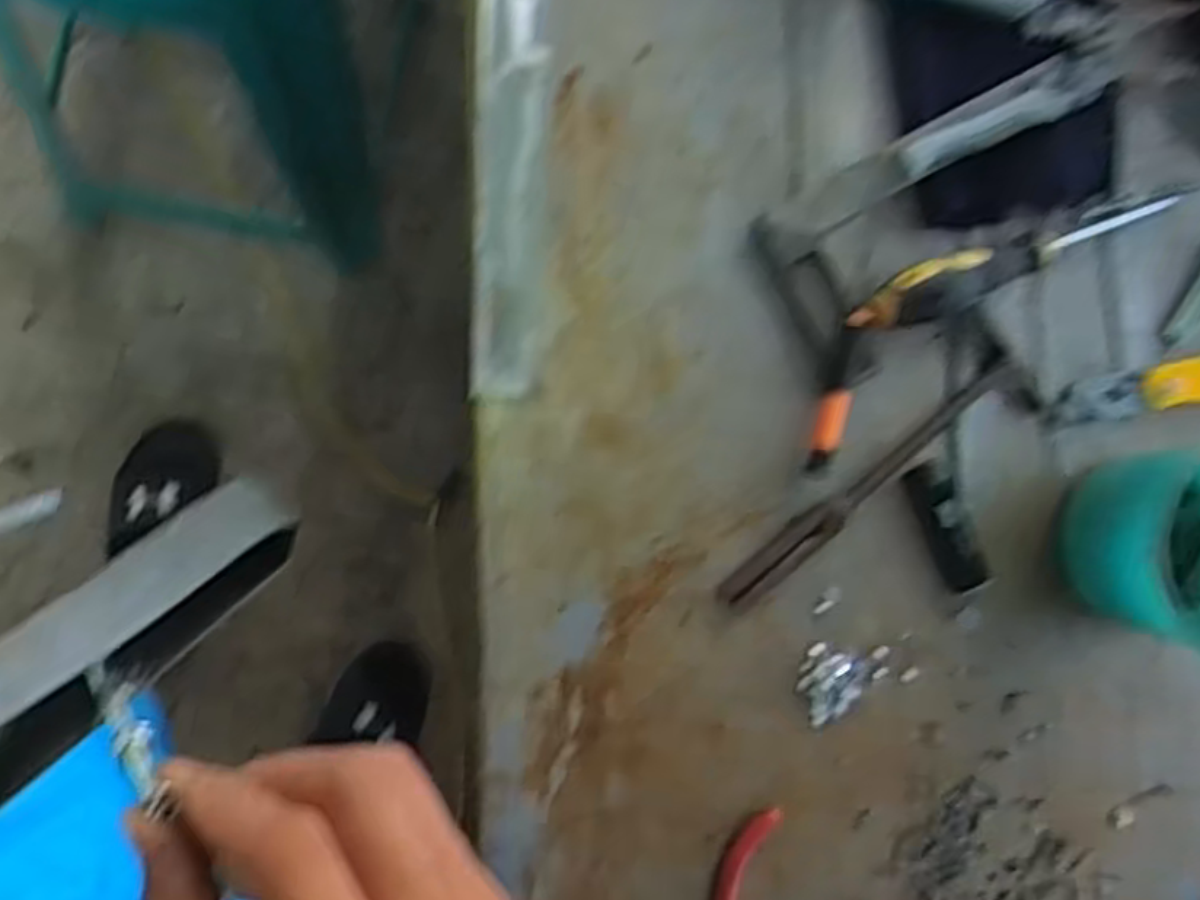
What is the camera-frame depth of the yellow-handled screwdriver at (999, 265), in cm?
61.7
